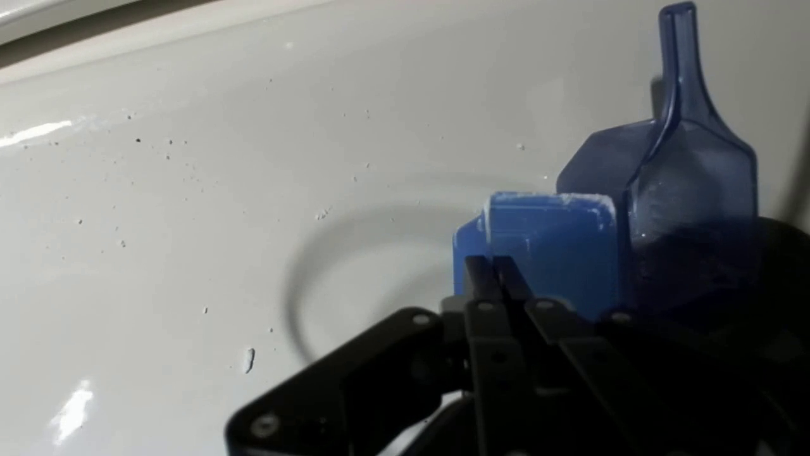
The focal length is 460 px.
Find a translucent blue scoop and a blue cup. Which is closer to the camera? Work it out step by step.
Translucent blue scoop: pixel (695, 177), depth ≈ 20.2 cm
Blue cup: pixel (563, 237), depth ≈ 17.8 cm
Comparison: 17.8 < 20.2
Closer: blue cup
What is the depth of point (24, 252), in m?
0.202
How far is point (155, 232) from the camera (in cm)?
21.3
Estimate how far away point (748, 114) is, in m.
0.271
